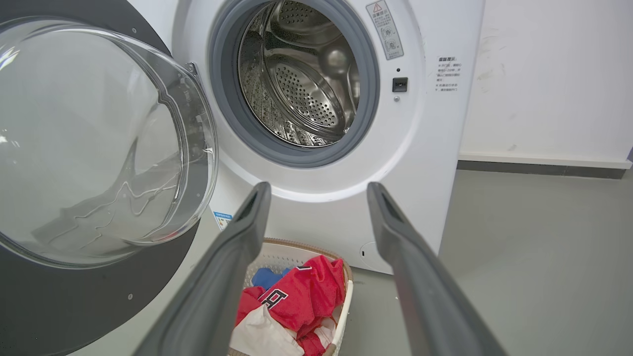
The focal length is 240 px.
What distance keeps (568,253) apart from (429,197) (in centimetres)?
50.5

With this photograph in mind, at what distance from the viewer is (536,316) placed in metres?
0.50

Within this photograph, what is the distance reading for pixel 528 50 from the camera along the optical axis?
0.72 meters

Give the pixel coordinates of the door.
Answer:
(74, 296)

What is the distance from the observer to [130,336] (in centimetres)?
57.7

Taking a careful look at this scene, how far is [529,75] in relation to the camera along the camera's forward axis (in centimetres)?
75.8

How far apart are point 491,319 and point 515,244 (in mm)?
262

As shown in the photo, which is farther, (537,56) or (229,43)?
(537,56)

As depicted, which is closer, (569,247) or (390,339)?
(390,339)

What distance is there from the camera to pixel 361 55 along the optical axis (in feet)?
1.24

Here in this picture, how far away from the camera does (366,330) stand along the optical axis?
20.98 inches

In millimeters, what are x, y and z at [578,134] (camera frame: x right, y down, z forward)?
(902, -142, 789)

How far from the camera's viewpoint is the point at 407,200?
0.47m

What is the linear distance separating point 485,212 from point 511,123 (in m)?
0.35

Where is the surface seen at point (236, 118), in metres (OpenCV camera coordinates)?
(-0.173, -0.126, 0.540)

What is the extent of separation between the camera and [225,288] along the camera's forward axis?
7.1cm

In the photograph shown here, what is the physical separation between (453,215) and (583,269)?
12.71 inches

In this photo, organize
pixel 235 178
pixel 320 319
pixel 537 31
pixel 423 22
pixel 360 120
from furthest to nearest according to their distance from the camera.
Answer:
pixel 537 31 → pixel 235 178 → pixel 320 319 → pixel 360 120 → pixel 423 22
